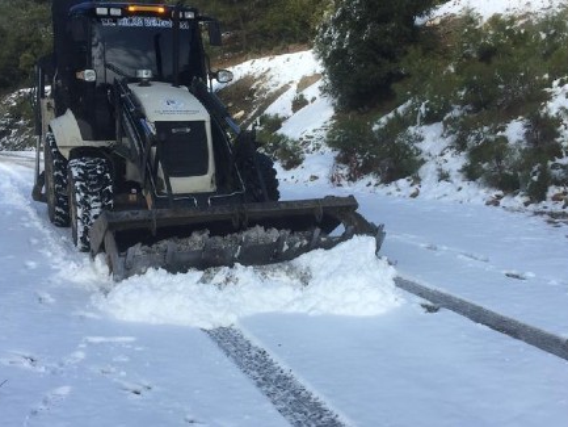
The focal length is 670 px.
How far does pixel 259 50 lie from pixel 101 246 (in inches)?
958

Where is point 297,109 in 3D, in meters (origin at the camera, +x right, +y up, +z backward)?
(0.39, 3.09, -19.92)

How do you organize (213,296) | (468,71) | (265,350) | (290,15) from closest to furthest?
(265,350)
(213,296)
(468,71)
(290,15)

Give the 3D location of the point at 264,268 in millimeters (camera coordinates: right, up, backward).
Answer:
(-176, -490, -5945)

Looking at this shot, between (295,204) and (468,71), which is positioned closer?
(295,204)

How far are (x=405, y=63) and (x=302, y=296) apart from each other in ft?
33.3

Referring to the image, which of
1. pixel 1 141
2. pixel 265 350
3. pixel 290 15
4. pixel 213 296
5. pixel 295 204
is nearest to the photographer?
pixel 265 350

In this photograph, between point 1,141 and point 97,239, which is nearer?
point 97,239

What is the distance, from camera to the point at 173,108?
7.00m

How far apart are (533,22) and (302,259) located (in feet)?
35.6

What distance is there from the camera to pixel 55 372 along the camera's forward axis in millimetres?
4169

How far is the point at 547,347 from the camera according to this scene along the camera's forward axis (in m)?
4.48

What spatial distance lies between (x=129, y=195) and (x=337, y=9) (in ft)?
34.1

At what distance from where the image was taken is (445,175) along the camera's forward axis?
11.2m

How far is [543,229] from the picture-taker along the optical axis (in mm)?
8083

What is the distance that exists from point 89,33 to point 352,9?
9.22m

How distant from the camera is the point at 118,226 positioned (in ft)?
19.0

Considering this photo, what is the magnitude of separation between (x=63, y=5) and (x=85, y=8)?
1.78 m

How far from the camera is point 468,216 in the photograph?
30.1ft

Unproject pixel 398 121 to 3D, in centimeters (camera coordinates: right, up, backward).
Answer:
(226, 182, -1326)

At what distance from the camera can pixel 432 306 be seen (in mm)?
5366

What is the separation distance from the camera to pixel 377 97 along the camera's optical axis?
1628 cm

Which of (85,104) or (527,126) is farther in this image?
(527,126)
